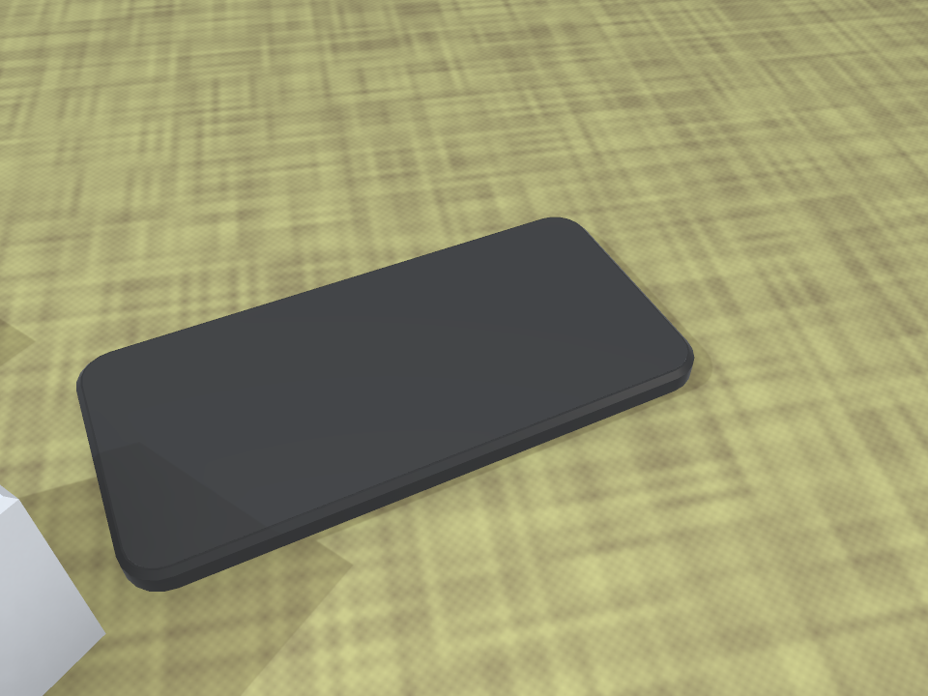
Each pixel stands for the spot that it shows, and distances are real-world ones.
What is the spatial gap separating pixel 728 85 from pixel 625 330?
0.504 feet

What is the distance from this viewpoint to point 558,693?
17.6cm

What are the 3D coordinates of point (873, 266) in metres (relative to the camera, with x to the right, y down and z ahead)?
(0.125, -0.025, 0.267)

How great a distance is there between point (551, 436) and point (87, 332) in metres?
0.133

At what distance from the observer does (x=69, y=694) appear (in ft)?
0.576

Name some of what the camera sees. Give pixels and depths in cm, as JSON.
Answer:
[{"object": "phone", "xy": [363, 395], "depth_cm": 21.9}]

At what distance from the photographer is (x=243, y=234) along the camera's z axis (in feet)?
0.904

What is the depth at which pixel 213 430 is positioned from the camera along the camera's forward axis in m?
0.211

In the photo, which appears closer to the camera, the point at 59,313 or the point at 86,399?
the point at 86,399

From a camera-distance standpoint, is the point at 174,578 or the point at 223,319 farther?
the point at 223,319

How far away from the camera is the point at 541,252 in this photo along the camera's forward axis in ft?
0.845

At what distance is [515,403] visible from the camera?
8.57 inches

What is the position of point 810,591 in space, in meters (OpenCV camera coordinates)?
(0.076, 0.053, 0.192)

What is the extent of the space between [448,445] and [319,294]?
0.210ft

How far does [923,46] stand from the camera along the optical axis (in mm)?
361

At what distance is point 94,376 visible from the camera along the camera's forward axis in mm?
223

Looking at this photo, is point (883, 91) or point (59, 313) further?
point (883, 91)

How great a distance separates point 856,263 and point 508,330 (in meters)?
0.115
